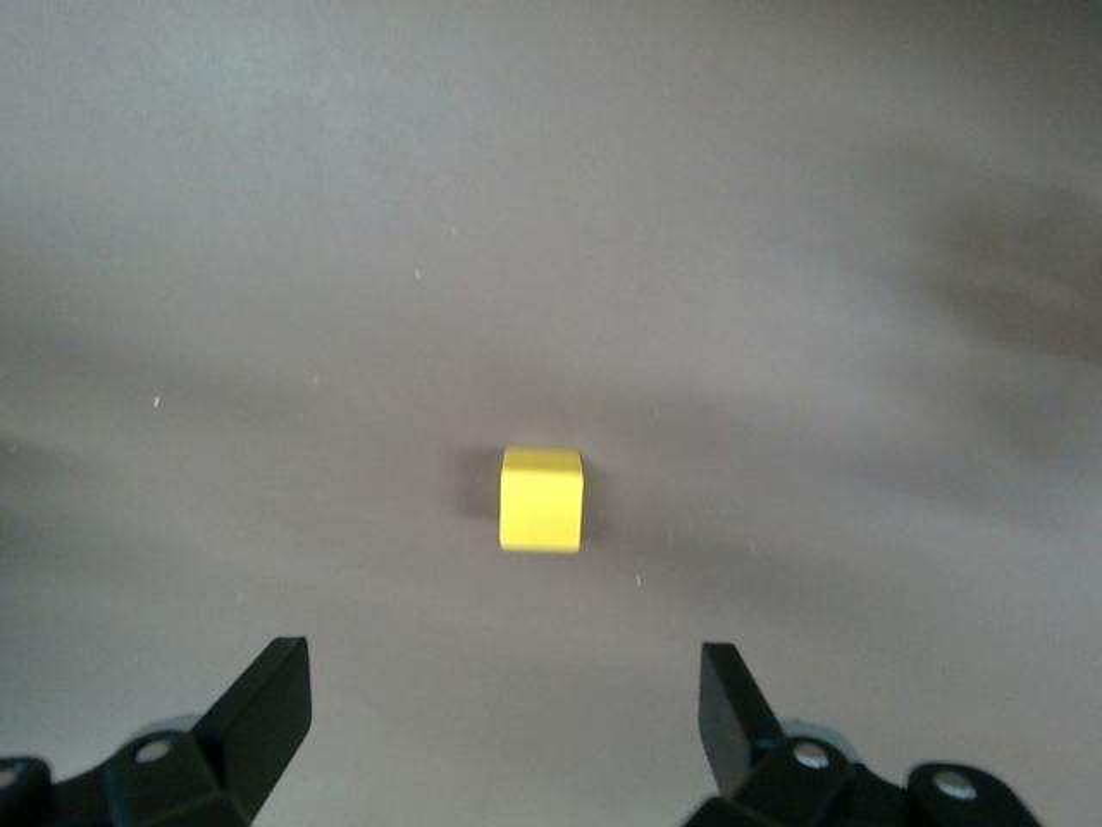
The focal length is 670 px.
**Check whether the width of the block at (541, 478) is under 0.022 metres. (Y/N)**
N

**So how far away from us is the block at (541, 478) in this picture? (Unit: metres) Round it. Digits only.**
0.40

